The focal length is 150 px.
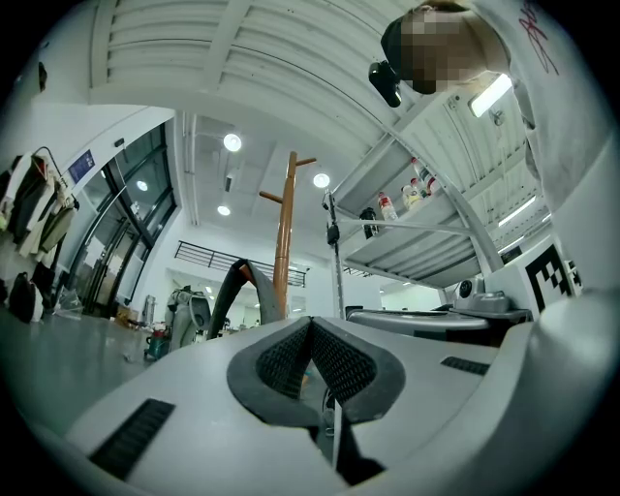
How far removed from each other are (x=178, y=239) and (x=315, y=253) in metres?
5.934

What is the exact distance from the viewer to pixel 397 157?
2.192ft

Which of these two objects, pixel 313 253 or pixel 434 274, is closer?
pixel 434 274

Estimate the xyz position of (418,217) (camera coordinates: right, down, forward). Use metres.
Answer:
(0.407, -0.112, 0.463)

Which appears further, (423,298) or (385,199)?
(423,298)

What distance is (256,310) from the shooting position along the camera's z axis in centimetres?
621.9

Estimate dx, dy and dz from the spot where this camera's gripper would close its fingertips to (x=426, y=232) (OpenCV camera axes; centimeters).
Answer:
(54.4, -12.7, 46.8)

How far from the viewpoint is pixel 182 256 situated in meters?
4.396

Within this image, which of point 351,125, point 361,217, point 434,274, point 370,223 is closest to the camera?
point 370,223

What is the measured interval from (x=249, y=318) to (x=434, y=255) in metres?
6.949

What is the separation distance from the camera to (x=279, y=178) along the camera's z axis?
4.176 m

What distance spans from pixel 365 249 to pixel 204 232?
6333 mm

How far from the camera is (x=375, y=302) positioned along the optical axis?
12.605ft

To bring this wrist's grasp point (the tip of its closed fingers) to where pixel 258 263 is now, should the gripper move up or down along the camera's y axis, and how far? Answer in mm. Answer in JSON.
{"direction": "down", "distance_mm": 610}

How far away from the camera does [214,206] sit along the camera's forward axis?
487.5cm

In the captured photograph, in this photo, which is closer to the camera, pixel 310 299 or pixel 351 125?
pixel 351 125

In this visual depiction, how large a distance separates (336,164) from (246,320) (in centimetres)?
674.0

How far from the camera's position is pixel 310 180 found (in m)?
4.140

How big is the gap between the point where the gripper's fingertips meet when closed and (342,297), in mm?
569

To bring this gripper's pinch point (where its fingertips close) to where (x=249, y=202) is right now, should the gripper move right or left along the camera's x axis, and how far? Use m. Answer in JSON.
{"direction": "left", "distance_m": 2.144}

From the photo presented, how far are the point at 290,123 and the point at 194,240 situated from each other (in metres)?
5.657

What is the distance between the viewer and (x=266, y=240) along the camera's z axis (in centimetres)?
642.3

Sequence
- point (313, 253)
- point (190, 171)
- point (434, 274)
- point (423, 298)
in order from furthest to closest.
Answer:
1. point (313, 253)
2. point (423, 298)
3. point (190, 171)
4. point (434, 274)

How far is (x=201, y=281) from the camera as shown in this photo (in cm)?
457.8

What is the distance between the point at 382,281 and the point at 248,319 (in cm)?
578.0

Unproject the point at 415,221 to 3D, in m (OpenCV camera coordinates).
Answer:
(0.400, -0.099, 0.478)

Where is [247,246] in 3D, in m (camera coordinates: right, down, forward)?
(-2.543, -0.045, 5.785)
